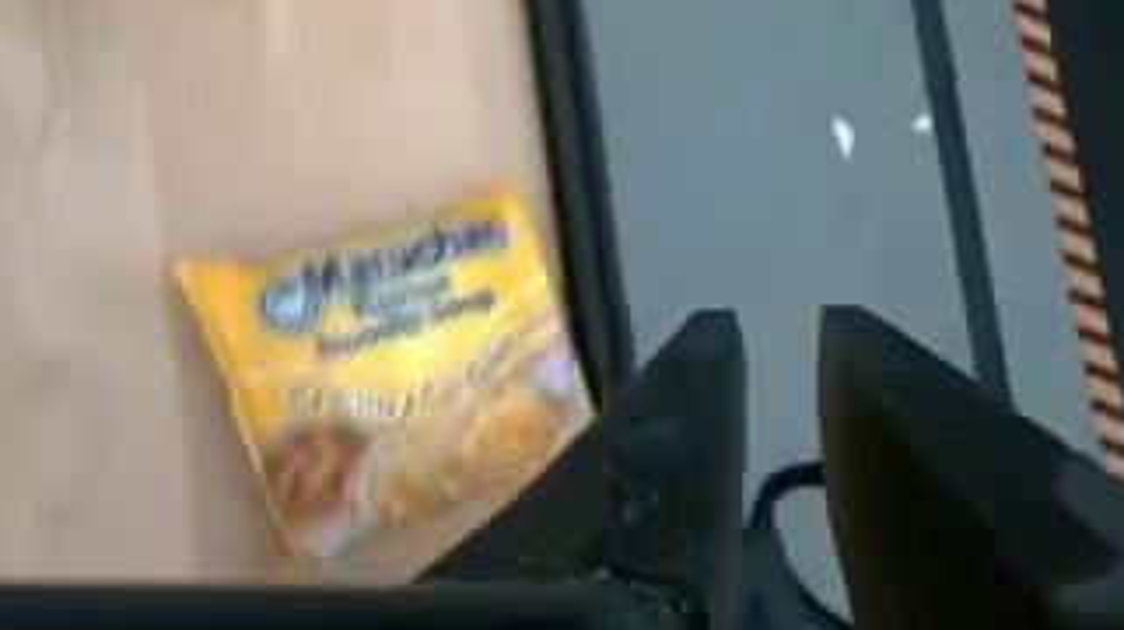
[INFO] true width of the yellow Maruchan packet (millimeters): 124
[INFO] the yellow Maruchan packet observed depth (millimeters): 410
